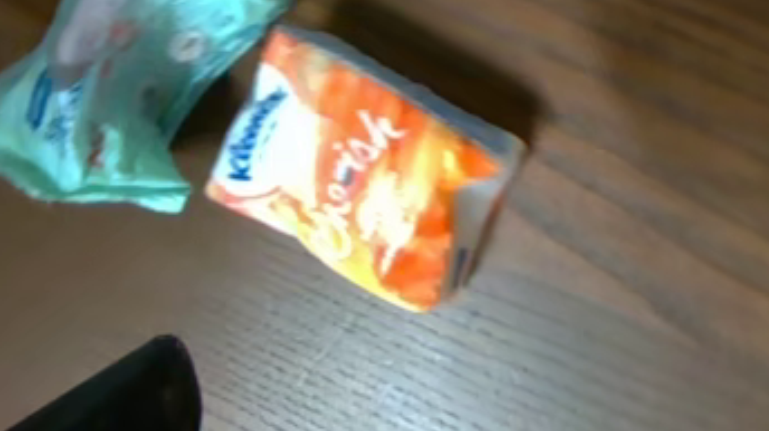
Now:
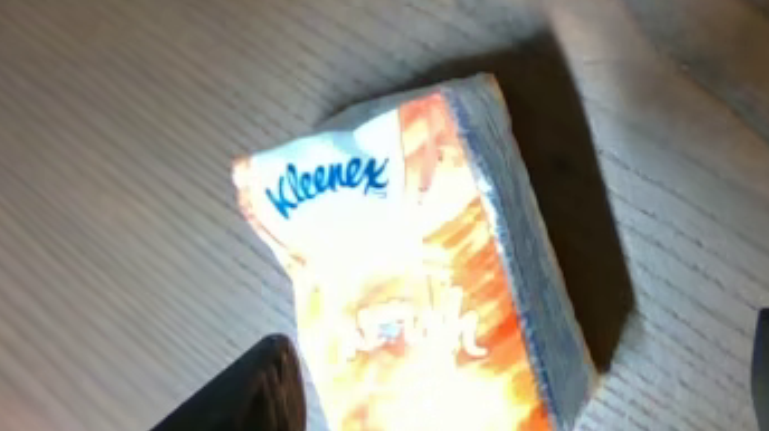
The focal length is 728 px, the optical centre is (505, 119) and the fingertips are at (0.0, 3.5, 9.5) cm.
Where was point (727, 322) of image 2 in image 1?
[576, 394]
